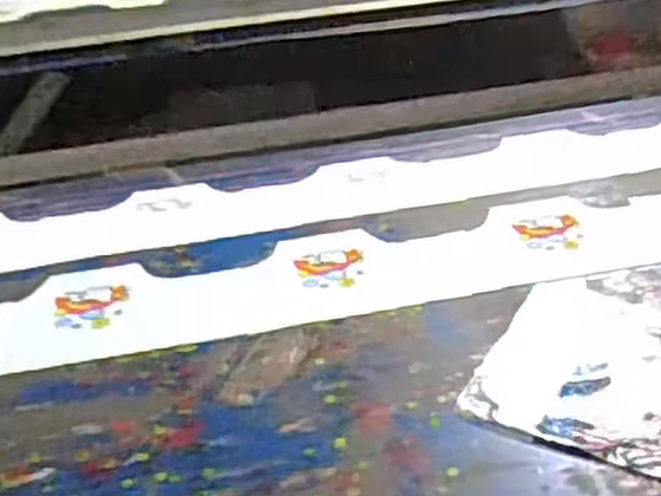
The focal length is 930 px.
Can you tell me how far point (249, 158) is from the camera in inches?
51.51

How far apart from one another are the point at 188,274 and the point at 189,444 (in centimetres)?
27.4

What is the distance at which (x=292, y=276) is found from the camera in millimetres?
1031

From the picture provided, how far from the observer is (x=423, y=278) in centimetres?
99.7

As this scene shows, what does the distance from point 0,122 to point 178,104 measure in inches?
12.89

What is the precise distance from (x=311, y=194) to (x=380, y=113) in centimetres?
25.0

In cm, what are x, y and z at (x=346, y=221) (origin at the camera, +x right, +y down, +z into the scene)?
(2.0, -3.2, 112.5)

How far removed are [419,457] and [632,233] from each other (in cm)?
41.5

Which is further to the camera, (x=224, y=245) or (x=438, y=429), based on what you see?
(x=224, y=245)

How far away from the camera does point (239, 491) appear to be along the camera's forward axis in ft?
2.553

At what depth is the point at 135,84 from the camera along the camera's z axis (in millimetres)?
1845

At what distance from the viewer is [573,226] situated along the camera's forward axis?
41.75 inches

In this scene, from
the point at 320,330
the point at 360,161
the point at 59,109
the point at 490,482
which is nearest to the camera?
the point at 490,482

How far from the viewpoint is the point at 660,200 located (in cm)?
109.9

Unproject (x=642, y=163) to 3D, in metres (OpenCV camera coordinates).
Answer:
(0.413, -0.112, 1.208)

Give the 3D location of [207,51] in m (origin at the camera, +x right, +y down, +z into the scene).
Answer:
(-0.237, -0.382, 1.843)

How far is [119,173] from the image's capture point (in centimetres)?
129.0

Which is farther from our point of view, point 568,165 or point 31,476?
point 568,165

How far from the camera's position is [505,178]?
1176 mm

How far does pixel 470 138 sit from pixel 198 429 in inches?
24.78

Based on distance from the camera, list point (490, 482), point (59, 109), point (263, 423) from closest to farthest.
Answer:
point (490, 482) < point (263, 423) < point (59, 109)

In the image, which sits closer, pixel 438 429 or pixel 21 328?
pixel 438 429

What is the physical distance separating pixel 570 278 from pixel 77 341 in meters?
0.517
